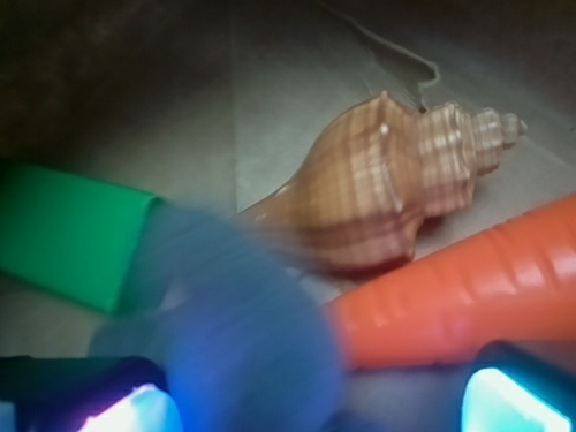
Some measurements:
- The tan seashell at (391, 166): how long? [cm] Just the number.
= 4.5
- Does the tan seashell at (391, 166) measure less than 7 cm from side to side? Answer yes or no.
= Yes.
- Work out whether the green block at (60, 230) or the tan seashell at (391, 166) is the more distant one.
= green block
